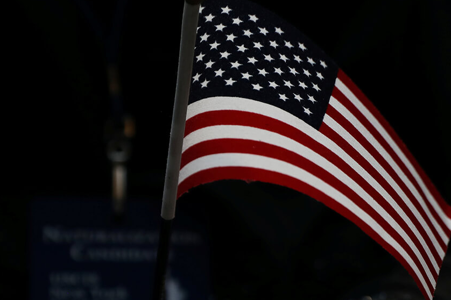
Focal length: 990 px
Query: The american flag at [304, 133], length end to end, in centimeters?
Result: 13.8 cm.
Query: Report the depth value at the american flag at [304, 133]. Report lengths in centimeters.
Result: 42.3 cm.
